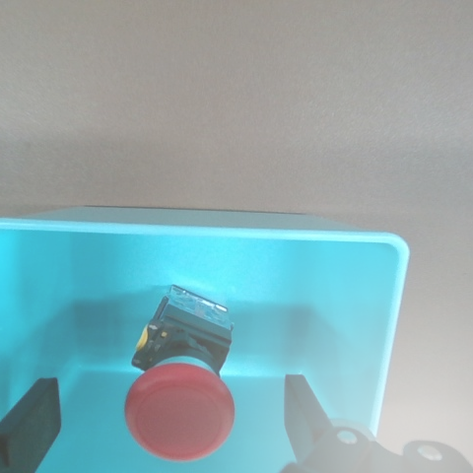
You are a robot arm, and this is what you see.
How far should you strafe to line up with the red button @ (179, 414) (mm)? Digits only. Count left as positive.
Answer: -4
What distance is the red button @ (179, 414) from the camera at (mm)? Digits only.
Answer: 127
